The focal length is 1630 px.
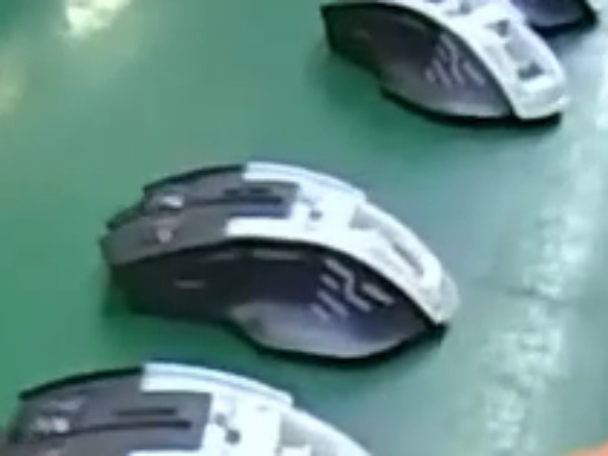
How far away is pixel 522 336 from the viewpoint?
553 mm

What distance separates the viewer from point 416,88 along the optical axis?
0.683 metres

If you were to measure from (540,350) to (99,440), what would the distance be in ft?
0.587

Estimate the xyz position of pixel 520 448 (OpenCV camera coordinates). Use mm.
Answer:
(68, 70, 514)

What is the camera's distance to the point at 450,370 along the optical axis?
20.96 inches

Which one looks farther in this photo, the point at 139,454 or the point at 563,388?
the point at 563,388

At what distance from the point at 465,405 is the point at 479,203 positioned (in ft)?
0.399

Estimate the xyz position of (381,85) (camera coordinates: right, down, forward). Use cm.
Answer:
(3.4, -6.1, 70.1)

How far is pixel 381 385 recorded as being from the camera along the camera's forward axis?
1.713 feet

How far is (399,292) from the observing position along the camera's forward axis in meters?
0.528

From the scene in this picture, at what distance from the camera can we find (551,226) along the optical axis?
61.1 cm

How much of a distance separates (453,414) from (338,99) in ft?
0.756

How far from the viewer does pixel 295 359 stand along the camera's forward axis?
0.520 m

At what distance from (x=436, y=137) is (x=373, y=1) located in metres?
0.076

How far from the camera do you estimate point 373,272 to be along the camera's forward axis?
52.7cm

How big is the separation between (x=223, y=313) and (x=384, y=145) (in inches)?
6.46

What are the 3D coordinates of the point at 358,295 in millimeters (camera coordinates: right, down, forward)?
(18, 22, 524)

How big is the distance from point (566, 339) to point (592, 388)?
0.024 metres

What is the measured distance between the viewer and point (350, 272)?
0.524m
